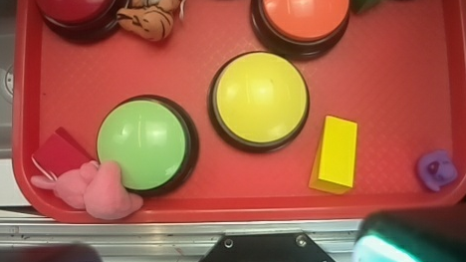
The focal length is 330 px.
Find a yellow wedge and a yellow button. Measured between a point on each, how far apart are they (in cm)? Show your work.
Yellow wedge: pixel (336, 154), depth: about 27.8 cm
Yellow button: pixel (259, 100), depth: about 25.9 cm
Difference across the image: about 8.0 cm
Depth difference = 27.8 - 25.9 = 1.9 cm
Straight-line distance = sqrt(difference across the image^2 + depth difference^2) = sqrt(8.0^2 + 1.9^2) = 8.2 cm
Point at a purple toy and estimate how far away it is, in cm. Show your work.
Position in the image: (436, 170)
Edges: (427, 154), (445, 186)
Size in pixels = sqrt((445 - 427)^2 + (186 - 154)^2) = 37 px
True size: about 3.2 cm
Depth = focal length * true size / size in pixels = 330 * 3.2 / 37 = 28.5 cm
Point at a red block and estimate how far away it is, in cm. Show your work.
Position in the image: (58, 154)
Edges: (46, 172), (77, 141)
Size in pixels = sqrt((77 - 46)^2 + (172 - 141)^2) = 44 px
True size: about 3.8 cm
Depth = focal length * true size / size in pixels = 330 * 3.8 / 44 = 28.5 cm
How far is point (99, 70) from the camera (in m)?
0.292
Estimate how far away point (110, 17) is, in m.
0.276
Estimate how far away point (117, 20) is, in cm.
28.2
